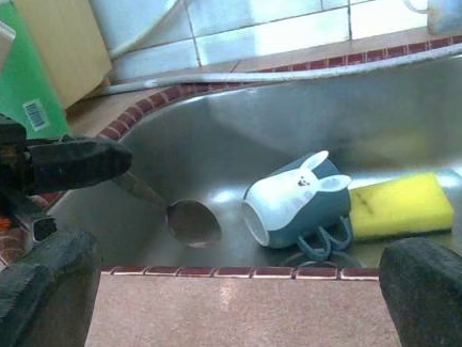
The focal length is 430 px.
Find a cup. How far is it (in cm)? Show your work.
Pixel: (300, 204)
Opposite edges: (256, 239), (347, 190)
Size in the image = sqrt((347 - 256)^2 + (239 - 190)^2) = 103 px
Physical size ≈ 10.4 cm
Distance = focal length * physical size / size in the image = 430 * 10.4 / 103 = 43.4 cm
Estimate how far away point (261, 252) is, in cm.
47.0
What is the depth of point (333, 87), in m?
0.444
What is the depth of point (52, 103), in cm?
39.2
